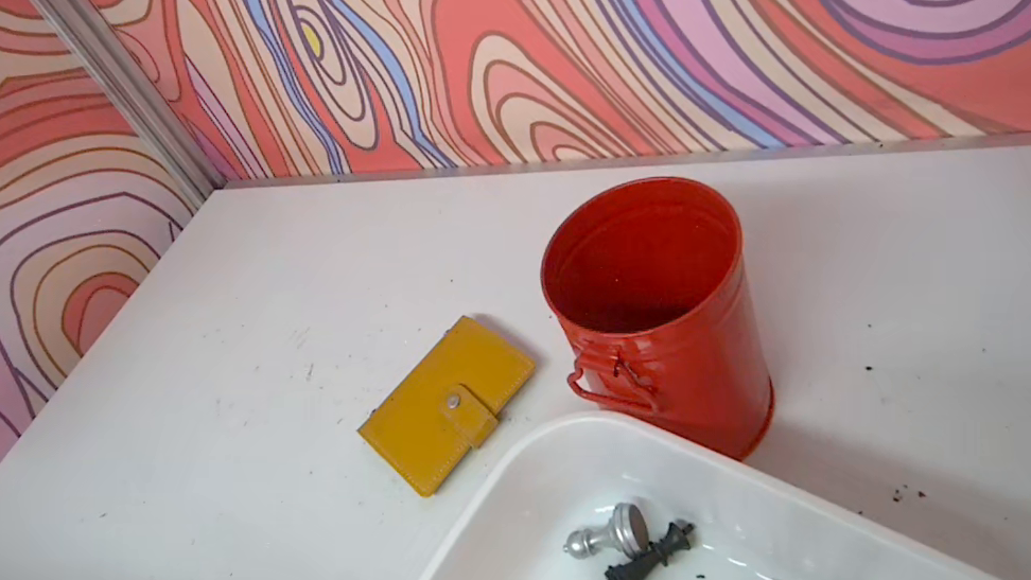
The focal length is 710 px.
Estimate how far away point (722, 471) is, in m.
0.308
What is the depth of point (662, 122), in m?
0.564
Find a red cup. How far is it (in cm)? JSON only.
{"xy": [643, 266], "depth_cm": 39.5}
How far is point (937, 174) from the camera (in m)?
0.441
